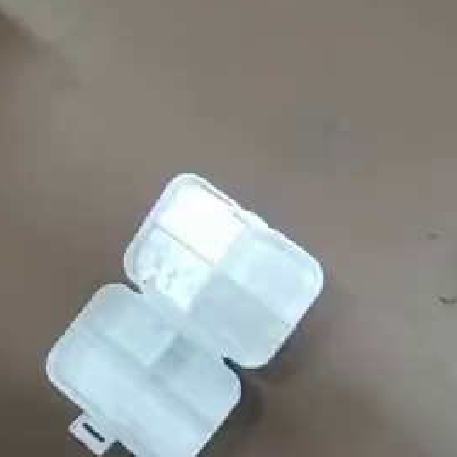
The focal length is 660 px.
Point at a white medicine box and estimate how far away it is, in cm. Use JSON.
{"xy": [226, 286], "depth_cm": 38.2}
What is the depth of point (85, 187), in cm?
42.5
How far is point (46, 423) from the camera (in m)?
0.43
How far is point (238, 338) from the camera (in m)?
0.38
